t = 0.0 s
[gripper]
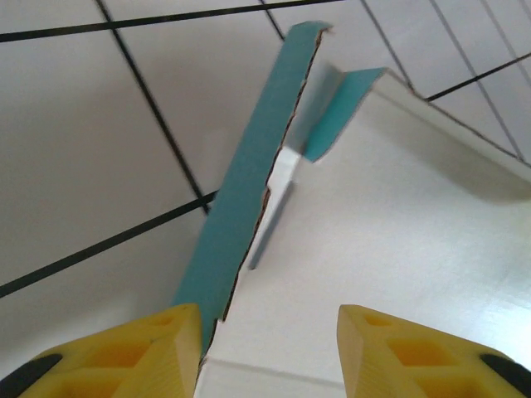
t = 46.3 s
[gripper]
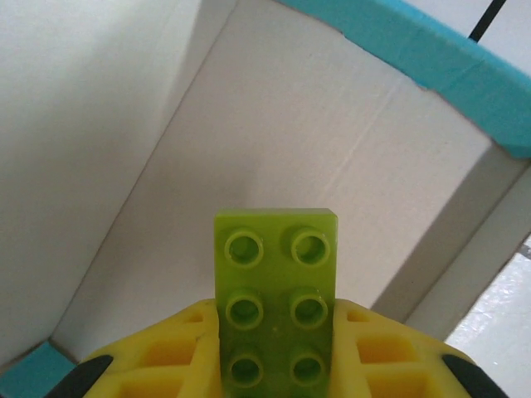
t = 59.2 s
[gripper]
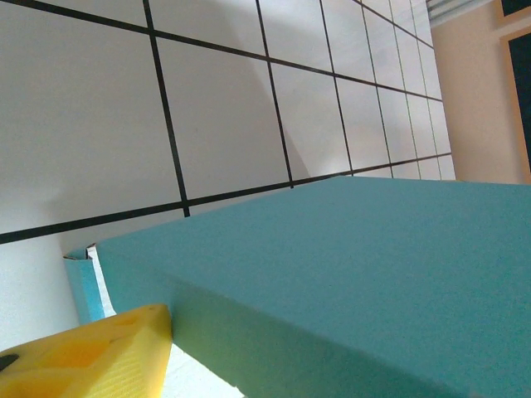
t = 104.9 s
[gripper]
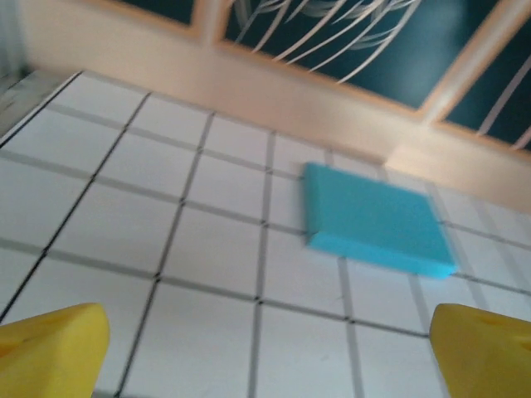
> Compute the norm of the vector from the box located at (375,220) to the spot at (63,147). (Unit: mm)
Roughly 385 mm.
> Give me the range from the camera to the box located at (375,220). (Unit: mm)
Roughly 418 mm.
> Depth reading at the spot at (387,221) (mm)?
Roughly 424 mm.
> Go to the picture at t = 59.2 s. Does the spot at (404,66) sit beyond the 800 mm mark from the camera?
No.
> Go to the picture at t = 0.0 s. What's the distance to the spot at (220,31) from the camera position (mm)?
Roughly 192 mm.
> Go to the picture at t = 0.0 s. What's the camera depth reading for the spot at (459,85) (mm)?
Roughly 293 mm.
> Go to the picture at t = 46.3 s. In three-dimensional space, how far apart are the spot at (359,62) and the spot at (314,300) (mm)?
Roughly 95 mm.
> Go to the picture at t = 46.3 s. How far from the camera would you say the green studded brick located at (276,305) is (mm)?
Roughly 81 mm.
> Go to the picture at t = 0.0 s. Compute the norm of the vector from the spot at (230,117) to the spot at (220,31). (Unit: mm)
Roughly 56 mm.
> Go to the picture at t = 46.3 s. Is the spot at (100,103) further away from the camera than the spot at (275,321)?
Yes.
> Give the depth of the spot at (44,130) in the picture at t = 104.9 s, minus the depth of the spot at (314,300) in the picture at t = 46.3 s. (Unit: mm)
302 mm.
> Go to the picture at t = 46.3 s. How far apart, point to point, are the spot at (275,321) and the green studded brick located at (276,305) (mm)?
Roughly 4 mm.
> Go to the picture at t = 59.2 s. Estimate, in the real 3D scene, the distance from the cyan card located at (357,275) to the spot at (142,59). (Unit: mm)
Roughly 165 mm.
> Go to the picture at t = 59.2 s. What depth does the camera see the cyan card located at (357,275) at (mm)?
Roughly 82 mm.
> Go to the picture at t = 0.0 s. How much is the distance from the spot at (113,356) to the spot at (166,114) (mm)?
Roughly 121 mm.
